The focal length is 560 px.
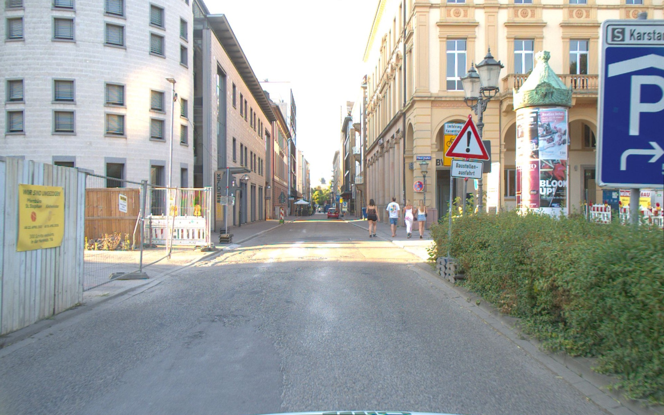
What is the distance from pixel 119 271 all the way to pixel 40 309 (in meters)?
4.86

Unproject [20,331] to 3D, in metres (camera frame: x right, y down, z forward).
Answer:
(-3.83, 1.47, 6.74)

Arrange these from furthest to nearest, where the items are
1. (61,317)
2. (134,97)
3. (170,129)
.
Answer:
(170,129) > (134,97) > (61,317)

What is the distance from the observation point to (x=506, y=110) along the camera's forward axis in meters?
31.3

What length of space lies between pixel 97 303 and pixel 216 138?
2405 centimetres

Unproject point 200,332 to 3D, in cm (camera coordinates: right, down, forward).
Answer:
(-170, 151, 691)

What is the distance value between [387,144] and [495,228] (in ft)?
119

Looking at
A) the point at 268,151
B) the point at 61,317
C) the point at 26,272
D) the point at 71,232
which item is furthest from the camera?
the point at 268,151

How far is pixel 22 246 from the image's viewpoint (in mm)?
6853

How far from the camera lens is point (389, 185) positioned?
4491cm

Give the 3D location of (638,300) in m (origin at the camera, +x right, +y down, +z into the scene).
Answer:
(2.32, 0.70, 4.30)

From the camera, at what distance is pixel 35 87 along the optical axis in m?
22.6

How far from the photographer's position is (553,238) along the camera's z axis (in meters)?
6.45

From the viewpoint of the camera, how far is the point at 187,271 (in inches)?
524

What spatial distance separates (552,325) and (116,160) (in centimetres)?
2116

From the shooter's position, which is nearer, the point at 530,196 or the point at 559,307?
the point at 559,307

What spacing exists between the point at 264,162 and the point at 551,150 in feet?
155

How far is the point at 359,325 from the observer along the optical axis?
23.5ft

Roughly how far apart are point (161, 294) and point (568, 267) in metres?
7.18

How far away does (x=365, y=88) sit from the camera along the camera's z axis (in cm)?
7013

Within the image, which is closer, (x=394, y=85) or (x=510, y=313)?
(x=510, y=313)

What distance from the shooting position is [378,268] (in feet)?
43.0

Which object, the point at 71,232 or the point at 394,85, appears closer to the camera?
the point at 71,232
